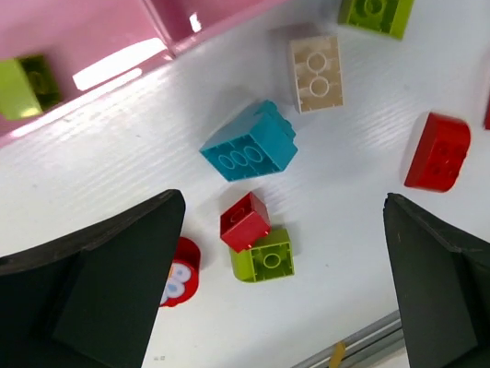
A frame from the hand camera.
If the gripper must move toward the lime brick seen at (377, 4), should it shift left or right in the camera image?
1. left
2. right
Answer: 2. right
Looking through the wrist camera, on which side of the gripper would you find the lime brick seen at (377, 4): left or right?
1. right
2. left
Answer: 1. right
